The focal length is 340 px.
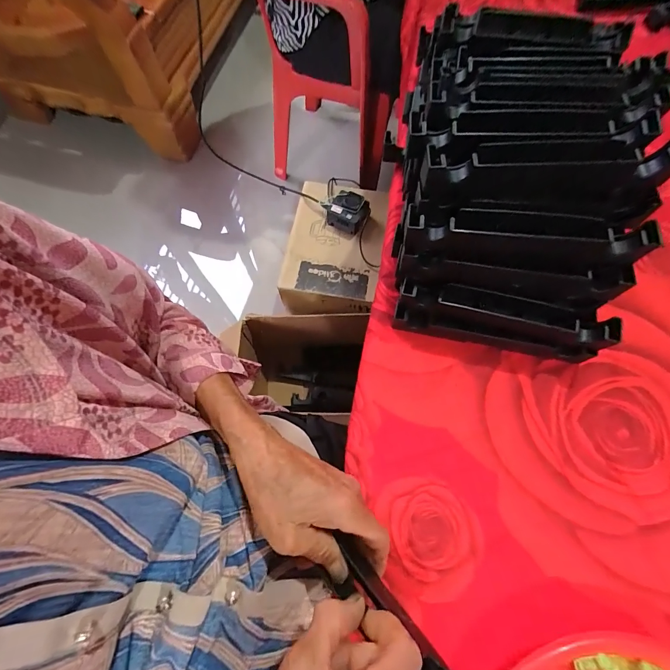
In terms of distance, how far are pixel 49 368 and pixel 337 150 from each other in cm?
143.8

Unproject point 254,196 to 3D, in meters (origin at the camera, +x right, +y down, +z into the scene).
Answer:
(-0.324, -0.556, 1.351)

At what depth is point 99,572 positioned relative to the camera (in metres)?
0.181

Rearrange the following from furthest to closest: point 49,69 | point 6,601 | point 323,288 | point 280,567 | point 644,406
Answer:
point 49,69 > point 323,288 > point 644,406 > point 280,567 > point 6,601

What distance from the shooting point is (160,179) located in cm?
121.8

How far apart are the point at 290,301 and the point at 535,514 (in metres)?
0.611

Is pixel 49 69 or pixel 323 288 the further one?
pixel 49 69

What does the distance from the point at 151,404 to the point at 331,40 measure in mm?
976

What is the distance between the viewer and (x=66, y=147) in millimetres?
1087

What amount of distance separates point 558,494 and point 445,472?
10.4 centimetres

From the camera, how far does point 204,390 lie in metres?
0.294

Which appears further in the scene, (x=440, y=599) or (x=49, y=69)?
(x=49, y=69)

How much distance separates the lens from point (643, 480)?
1.023 feet

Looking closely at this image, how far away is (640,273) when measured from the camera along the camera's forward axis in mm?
396

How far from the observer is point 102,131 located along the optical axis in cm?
112.3

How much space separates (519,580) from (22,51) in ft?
4.603

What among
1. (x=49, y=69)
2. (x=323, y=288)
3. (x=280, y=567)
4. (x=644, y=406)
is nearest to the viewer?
(x=280, y=567)

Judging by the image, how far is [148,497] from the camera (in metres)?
0.209

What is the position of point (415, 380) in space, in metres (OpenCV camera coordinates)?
(0.086, 0.048, 0.356)

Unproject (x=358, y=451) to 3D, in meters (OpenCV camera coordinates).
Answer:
(0.023, 0.114, 0.330)

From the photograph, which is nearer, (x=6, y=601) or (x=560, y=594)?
(x=6, y=601)

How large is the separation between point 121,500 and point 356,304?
61.8cm

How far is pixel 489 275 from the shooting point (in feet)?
1.030
